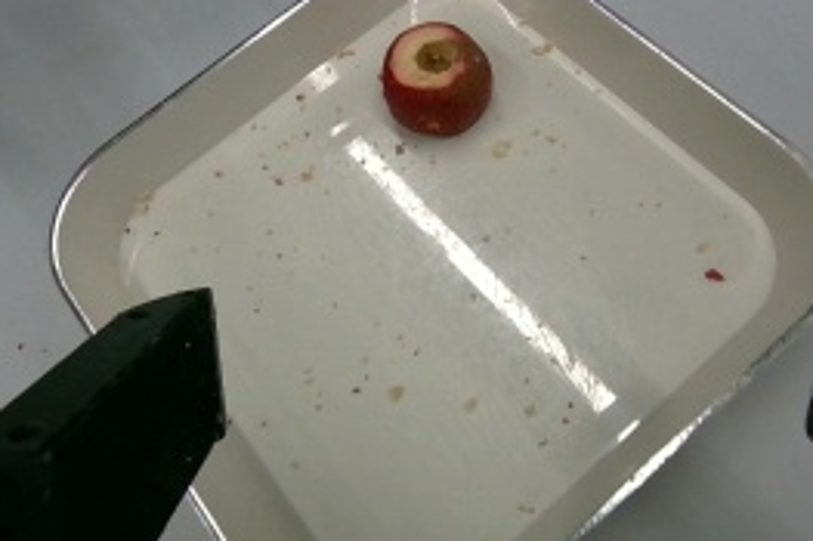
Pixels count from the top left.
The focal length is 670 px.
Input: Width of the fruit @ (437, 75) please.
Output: It measures about 2.9 centimetres.
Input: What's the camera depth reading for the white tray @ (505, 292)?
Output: That's 16.5 centimetres.
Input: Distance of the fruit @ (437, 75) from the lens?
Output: Maybe 17.0 centimetres.
